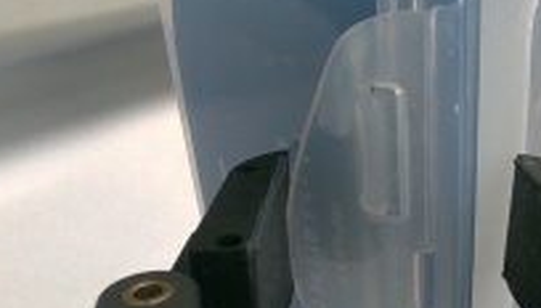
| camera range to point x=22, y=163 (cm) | 22.9 |
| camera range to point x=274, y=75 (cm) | 13.4 |
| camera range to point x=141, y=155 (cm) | 25.1 |
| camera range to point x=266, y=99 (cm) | 14.0 |
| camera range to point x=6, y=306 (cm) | 19.2 |
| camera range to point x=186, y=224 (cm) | 23.7 |
